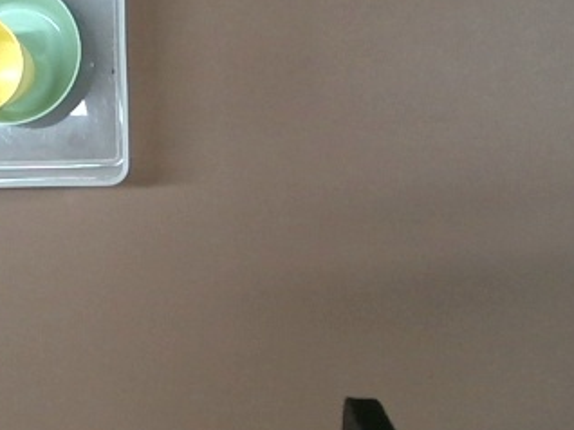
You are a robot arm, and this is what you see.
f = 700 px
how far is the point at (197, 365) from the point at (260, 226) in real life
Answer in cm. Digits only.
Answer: 13.6
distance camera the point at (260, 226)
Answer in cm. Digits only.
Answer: 61.9
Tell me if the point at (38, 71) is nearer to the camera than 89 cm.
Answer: Yes
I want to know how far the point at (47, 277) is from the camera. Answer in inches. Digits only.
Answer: 23.5
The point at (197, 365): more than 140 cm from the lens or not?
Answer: No
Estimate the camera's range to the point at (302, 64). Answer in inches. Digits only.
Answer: 24.0
